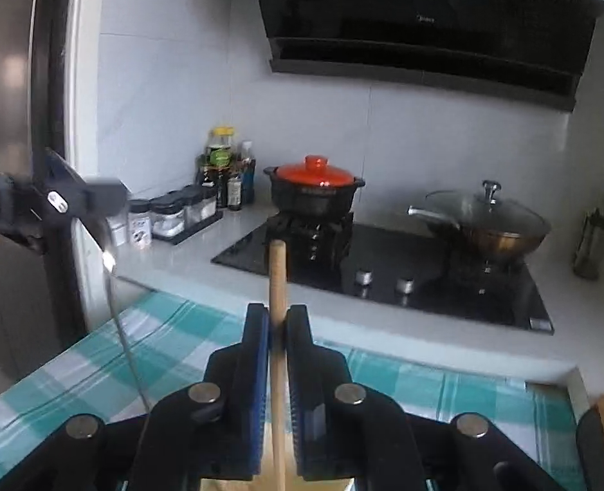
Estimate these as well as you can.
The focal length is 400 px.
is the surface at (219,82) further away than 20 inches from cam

Yes.

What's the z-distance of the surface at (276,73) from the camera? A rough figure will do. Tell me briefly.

From where the picture was taken, the surface at (276,73) is about 1.08 meters away.

